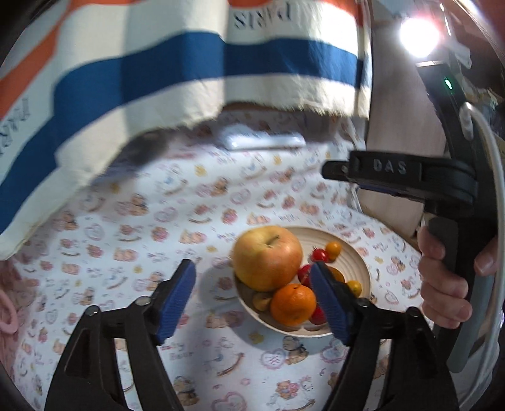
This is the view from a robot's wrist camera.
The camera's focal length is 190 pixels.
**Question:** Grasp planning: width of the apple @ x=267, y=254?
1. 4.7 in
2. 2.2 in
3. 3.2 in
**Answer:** 3

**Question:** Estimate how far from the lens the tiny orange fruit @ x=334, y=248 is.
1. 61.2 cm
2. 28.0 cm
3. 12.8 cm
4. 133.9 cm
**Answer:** 2

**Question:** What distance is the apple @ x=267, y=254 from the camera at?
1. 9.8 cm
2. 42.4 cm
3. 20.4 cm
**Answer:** 3

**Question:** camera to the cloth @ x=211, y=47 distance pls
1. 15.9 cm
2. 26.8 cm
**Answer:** 1

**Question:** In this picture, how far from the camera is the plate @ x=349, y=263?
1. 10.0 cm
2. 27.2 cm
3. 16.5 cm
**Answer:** 2

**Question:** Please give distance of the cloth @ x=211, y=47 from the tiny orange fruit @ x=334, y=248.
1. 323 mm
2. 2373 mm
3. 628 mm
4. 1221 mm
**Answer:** 1

